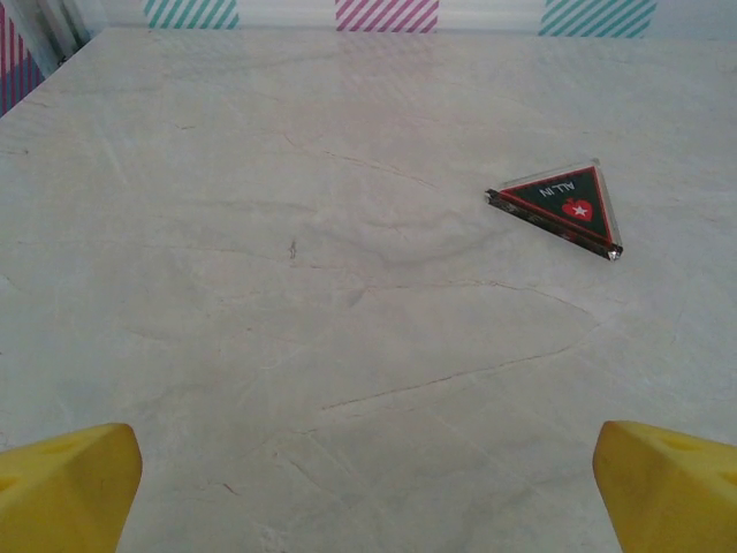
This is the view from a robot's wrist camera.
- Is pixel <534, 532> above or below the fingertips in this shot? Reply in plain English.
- In the shot, pixel <534, 532> is below the fingertips.
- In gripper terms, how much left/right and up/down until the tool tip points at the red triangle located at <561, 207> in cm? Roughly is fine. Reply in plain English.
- Shift 10 cm right and 1 cm up.
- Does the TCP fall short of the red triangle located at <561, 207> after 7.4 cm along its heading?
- yes
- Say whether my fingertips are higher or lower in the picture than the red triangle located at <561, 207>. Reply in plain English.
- The fingertips are lower in the picture.
